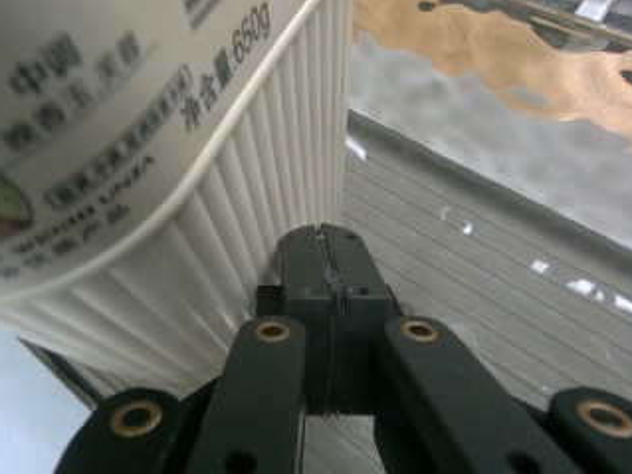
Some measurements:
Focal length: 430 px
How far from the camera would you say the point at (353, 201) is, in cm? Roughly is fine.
It's about 19 cm away.
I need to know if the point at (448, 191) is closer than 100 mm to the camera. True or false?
false
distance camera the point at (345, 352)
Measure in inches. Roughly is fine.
It's roughly 3 in from the lens.
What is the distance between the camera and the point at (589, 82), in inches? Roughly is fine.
I'd estimate 5 in.
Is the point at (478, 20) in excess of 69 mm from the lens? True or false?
true
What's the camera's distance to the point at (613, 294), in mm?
It's 168 mm away.
